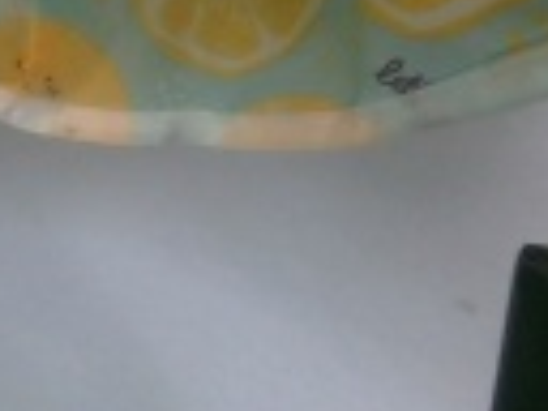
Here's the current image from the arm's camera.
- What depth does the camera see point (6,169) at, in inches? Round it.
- 9 in.
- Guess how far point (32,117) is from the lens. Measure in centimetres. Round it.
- 20 cm.
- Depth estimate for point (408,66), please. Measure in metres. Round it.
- 0.17 m.
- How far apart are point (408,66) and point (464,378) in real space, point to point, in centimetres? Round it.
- 12 cm.
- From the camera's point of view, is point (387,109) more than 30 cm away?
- No.
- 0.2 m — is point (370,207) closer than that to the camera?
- No.
